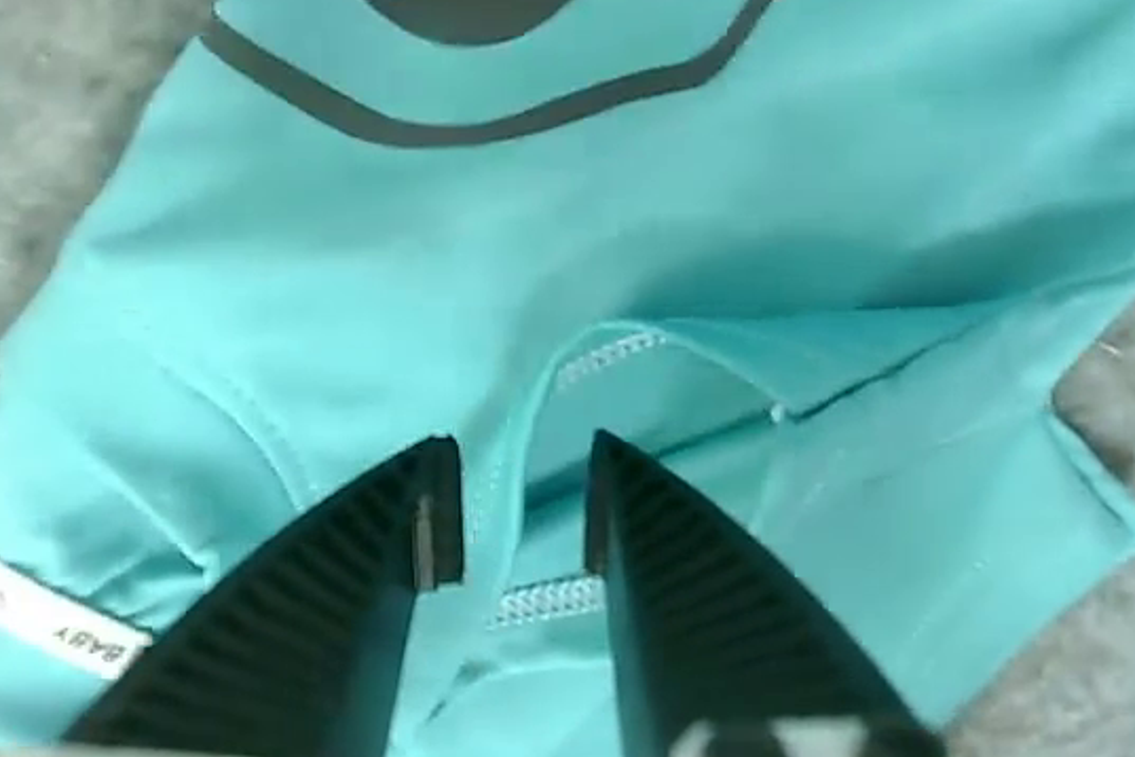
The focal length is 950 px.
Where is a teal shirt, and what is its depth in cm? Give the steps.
Position in the image: (694, 223)
Endpoints: (30, 305), (1127, 305)
Span in the image = 1127 - 30 = 1097 px
Physical span ≈ 17.3 cm
Distance = focal length · physical span / span in the image = 950 · 17.3 / 1097 = 15.0 cm
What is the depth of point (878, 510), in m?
0.185
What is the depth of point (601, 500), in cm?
12.3
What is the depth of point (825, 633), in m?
0.092
